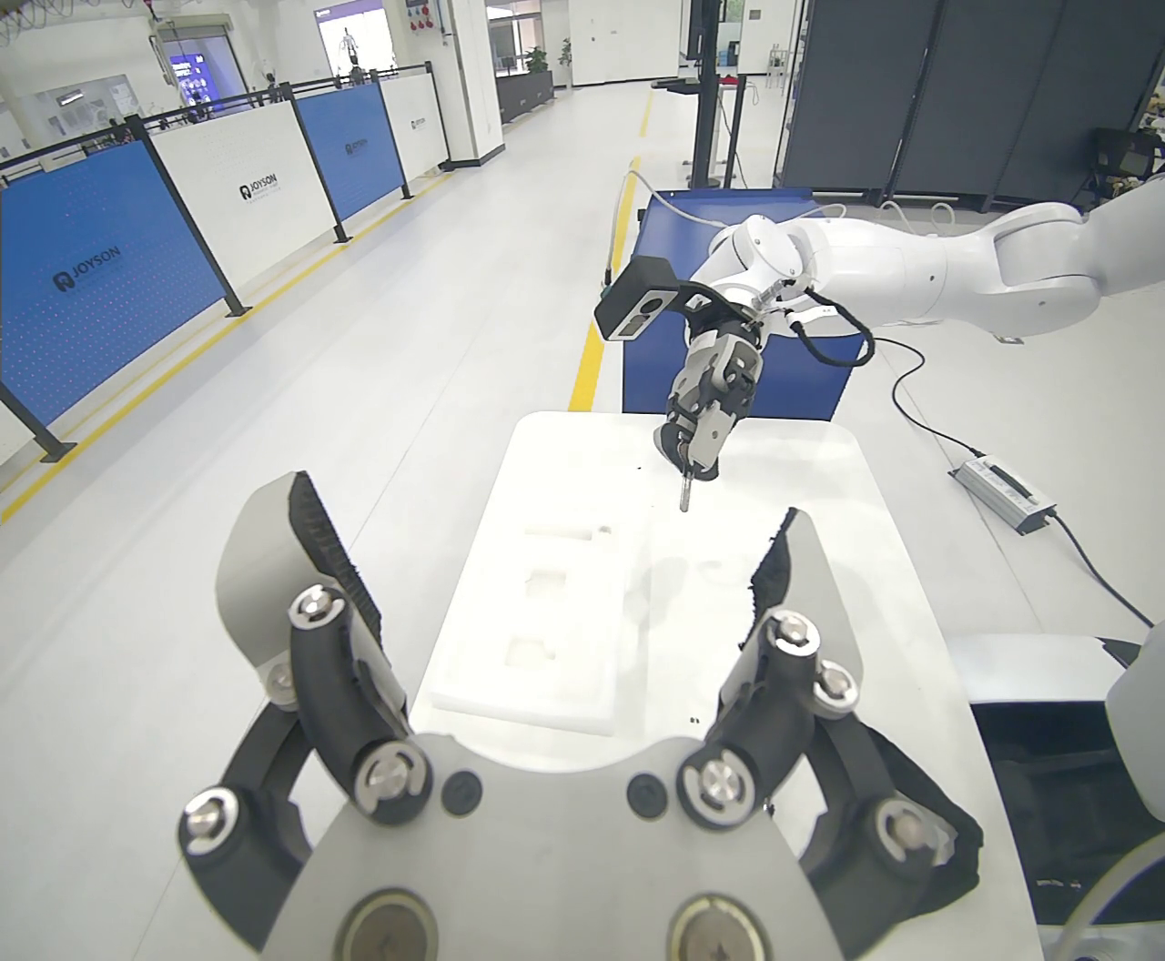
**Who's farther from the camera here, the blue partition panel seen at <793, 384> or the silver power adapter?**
the silver power adapter

